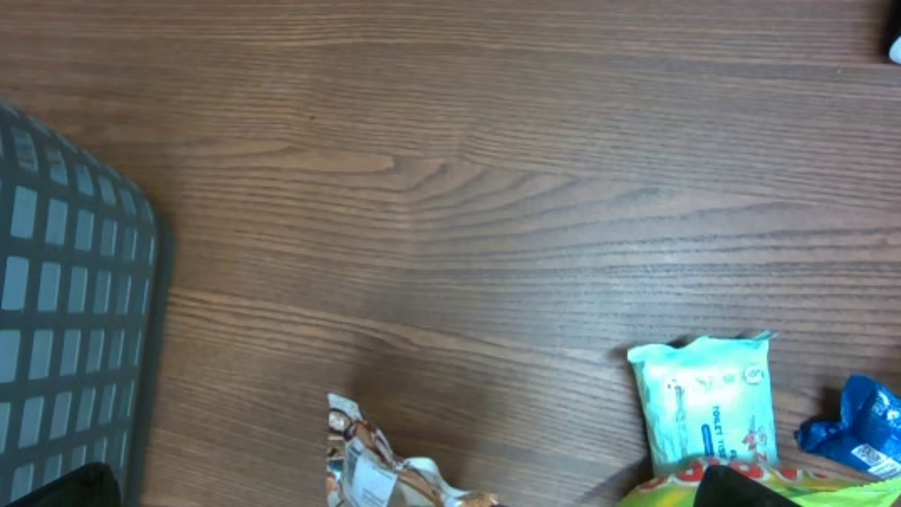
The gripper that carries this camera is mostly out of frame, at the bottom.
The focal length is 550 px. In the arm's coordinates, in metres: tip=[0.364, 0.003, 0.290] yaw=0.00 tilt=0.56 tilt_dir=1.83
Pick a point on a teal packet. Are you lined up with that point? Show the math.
Teal packet: at (703, 380)
Spot straight below the gripper: (465, 388)
Offset right in the picture ≈ 0.144 m
Offset up in the picture ≈ 0.009 m
Picture right, in the arm's axes = (cos(yaw), sin(yaw)) = (cos(0.00), sin(0.00)) = (1.000, 0.000)
Picture up, in the arm's axes = (-sin(yaw), cos(yaw)) = (0.000, 1.000)
Move = offset right × picture right + offset up × picture up = 0.144 × (1.000, 0.000) + 0.009 × (0.000, 1.000) = (0.144, 0.009) m
Target = tip + move = (0.364, 0.003) + (0.144, 0.009) = (0.508, 0.012) m
Distance to move = √(0.144² + 0.009²) = 0.144 m
Lined up (within 0.02 m)? 0.144 ≥ 0.02, so no
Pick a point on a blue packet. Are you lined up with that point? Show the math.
Blue packet: at (878, 442)
Spot straight below the gripper: (465, 388)
Offset right in the picture ≈ 0.233 m
Offset up in the picture ≈ -0.024 m
Picture right, in the arm's axes = (cos(yaw), sin(yaw)) = (cos(0.00), sin(0.00)) = (1.000, 0.000)
Picture up, in the arm's axes = (-sin(yaw), cos(yaw)) = (0.000, 1.000)
Move = offset right × picture right + offset up × picture up = 0.233 × (1.000, 0.000) + (-0.024) × (0.000, 1.000) = (0.233, -0.024) m
Target = tip + move = (0.364, 0.003) + (0.233, -0.024) = (0.597, -0.021) m
Distance to move = √(0.233² + (-0.024)²) = 0.234 m
Lined up (within 0.02 m)? 0.234 ≥ 0.02, so no
